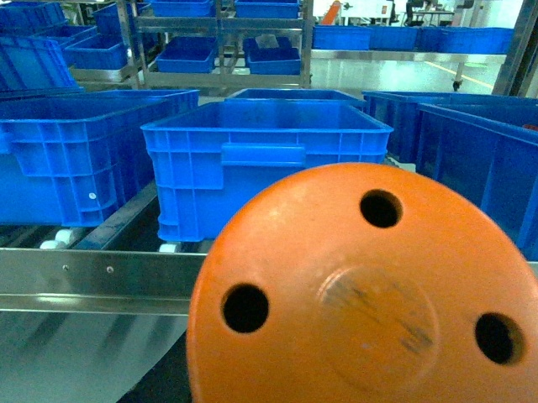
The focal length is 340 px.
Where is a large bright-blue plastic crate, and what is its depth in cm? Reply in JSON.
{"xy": [217, 153], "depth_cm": 42.3}
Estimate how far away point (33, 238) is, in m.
0.528
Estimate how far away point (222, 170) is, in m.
0.428
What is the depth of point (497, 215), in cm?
51.2
